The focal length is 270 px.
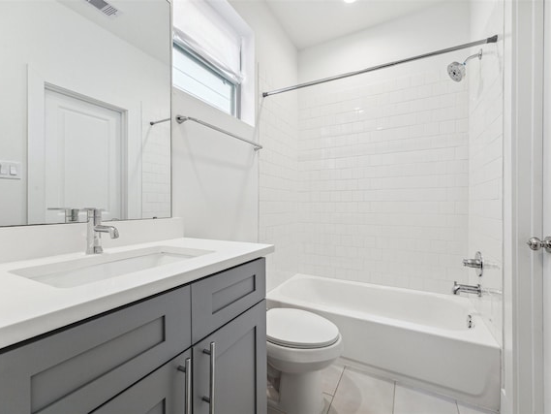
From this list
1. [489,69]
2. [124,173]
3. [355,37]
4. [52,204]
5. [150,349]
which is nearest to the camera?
[150,349]

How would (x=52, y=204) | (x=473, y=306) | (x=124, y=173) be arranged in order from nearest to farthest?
(x=52, y=204)
(x=124, y=173)
(x=473, y=306)

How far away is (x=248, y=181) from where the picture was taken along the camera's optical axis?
1966mm

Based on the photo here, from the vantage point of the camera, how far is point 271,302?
1997mm

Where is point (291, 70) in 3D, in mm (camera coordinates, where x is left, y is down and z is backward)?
(-164, -1336, -2631)

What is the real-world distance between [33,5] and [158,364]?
1210 millimetres

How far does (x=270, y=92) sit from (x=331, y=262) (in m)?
1.60

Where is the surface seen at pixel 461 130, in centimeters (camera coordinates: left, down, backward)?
(-144, -59, -205)

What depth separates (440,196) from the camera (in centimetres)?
213

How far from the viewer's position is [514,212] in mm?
1185

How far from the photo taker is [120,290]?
55 cm

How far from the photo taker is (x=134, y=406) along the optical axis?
583 mm

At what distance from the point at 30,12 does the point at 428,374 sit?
8.00 ft

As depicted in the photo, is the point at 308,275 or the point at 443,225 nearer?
the point at 443,225

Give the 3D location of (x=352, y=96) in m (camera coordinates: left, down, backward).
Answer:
(-0.71, -1.02, -2.46)

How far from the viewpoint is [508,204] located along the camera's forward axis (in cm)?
122

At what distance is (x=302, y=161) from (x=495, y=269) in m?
1.76

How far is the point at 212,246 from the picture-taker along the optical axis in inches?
44.0

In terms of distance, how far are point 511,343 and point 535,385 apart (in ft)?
0.55

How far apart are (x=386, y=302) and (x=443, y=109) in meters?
1.64

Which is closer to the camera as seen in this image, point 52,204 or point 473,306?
point 52,204

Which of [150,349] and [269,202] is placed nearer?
[150,349]

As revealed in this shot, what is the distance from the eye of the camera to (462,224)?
2.05 m
